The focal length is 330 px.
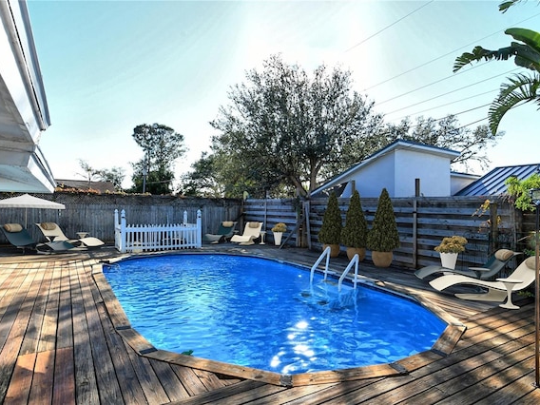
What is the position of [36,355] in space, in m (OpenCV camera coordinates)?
(-2.07, 1.36, 2.98)

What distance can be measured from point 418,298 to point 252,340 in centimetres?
268

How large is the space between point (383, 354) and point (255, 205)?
35.0ft

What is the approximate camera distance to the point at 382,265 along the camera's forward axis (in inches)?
308

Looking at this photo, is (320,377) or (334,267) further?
(334,267)

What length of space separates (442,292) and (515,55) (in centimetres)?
372

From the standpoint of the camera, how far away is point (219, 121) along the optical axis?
1921 centimetres

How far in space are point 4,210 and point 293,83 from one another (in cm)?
1423

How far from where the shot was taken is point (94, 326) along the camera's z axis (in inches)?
147

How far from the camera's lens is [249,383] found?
2488mm

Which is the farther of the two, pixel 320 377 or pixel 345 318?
pixel 345 318

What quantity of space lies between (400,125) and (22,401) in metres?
22.9

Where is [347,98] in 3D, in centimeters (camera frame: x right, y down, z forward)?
(447, -600, 1879)

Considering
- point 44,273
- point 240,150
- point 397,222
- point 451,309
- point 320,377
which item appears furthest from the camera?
point 240,150

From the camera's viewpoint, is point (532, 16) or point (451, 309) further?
point (532, 16)

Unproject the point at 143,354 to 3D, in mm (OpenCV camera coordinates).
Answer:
(-1131, 1353, 2965)

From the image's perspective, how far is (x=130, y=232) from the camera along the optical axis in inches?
416

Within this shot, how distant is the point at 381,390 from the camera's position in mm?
2405

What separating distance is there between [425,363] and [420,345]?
1.22m

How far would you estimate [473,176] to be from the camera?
1375cm

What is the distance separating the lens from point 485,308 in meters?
4.53

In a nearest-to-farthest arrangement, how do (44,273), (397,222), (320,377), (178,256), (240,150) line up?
(320,377) → (44,273) → (397,222) → (178,256) → (240,150)

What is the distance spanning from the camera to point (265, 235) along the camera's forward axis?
13.1 meters
